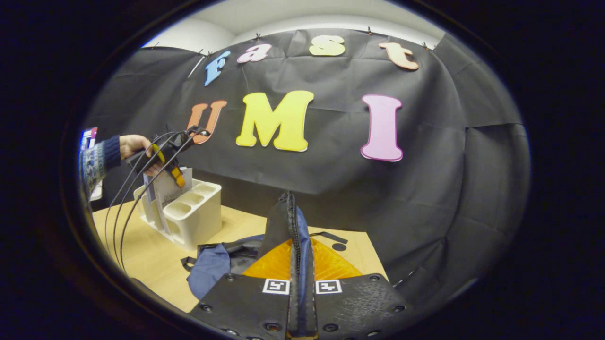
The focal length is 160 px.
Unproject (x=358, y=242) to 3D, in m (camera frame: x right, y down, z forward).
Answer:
(0.236, 0.267, 0.558)

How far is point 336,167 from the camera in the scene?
0.57 metres

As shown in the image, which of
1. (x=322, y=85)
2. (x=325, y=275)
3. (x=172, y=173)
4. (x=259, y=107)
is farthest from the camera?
(x=259, y=107)

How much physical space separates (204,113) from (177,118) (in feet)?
1.32

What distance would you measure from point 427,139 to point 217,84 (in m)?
1.22

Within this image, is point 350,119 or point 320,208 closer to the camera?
point 350,119

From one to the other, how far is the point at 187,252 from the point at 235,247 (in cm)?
17.1

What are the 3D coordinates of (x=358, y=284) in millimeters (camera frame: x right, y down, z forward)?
(31, 61, 62)

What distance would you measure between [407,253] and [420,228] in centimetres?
15.4

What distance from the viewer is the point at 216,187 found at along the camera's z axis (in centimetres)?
50.3

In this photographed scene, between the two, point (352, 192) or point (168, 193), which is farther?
point (352, 192)

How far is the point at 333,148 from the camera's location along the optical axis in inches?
22.11

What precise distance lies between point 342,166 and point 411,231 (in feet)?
1.49

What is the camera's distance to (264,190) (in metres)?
0.66

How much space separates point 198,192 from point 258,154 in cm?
31.9

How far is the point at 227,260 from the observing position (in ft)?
1.13

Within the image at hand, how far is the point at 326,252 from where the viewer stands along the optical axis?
114mm

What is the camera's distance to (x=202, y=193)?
46.7 cm

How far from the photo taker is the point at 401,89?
43.8 cm

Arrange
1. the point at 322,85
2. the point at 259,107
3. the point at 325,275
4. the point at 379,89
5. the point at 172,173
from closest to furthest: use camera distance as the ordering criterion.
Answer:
the point at 325,275, the point at 172,173, the point at 379,89, the point at 322,85, the point at 259,107

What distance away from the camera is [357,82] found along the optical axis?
51.0cm

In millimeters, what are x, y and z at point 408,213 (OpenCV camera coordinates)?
(452, 137, 524)

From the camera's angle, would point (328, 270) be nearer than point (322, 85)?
Yes
